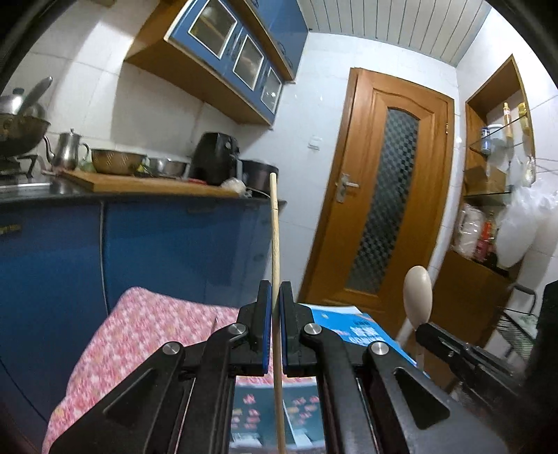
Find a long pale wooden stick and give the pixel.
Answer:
(274, 227)

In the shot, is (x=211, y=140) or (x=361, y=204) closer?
(x=211, y=140)

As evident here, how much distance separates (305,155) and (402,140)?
703 mm

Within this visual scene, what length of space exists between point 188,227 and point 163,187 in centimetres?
19.5

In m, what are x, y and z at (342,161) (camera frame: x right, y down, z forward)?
(0.407, -0.451, 1.266)

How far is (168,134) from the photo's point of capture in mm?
978

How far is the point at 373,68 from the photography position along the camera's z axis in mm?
1179

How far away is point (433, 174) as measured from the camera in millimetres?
1152

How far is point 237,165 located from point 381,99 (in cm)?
108.4

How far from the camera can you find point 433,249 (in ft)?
3.989

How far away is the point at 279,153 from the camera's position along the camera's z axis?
4.901 feet

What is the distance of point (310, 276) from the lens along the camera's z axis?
4.699ft

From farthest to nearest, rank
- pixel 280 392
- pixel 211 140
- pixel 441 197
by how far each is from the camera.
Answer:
1. pixel 441 197
2. pixel 211 140
3. pixel 280 392

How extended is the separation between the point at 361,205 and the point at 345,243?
0.855ft

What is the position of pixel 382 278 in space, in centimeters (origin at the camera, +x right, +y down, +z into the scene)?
(71.9, 31.6, 134.2)

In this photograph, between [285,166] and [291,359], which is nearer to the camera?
[291,359]

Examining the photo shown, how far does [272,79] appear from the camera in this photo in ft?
3.937

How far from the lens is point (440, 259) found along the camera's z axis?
1.149 metres
